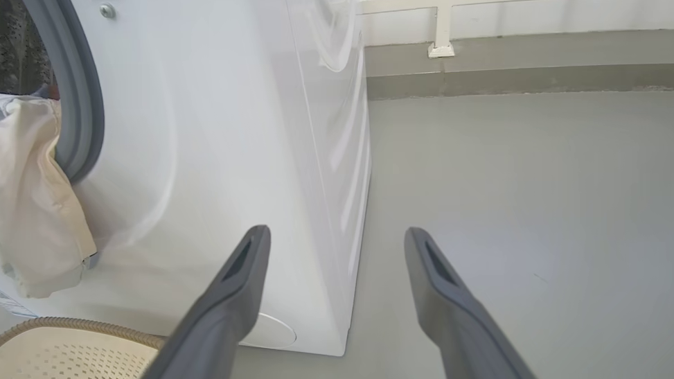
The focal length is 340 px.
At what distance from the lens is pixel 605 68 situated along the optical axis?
78.0cm

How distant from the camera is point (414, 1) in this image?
0.829 meters

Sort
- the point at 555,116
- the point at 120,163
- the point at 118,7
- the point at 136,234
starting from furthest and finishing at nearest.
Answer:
the point at 555,116
the point at 136,234
the point at 120,163
the point at 118,7

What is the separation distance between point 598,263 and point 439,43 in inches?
25.81

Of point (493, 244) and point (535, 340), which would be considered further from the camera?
point (493, 244)

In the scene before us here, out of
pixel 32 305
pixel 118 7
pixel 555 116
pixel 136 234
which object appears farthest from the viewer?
pixel 555 116

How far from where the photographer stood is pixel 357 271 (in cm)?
52.6

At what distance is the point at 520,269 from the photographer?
50.0 centimetres

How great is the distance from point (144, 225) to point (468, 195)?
1.736 ft

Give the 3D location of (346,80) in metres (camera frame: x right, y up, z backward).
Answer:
(0.011, 0.123, -0.379)

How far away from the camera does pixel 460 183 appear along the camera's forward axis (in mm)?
652

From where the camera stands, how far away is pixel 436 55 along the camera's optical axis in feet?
2.978

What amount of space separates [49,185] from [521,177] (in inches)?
27.37

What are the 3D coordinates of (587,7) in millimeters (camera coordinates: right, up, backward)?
(667, 485, -875)

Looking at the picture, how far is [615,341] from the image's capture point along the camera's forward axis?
1.332ft

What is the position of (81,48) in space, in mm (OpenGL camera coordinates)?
(-164, 91, -204)

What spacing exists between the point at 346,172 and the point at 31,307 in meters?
0.527

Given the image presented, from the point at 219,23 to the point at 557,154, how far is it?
2.332 ft

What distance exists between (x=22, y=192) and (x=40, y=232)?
0.037m

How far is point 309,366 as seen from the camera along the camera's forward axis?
44.2 cm

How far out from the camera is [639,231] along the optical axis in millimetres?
514

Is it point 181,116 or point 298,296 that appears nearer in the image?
point 181,116

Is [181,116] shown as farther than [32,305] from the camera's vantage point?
No
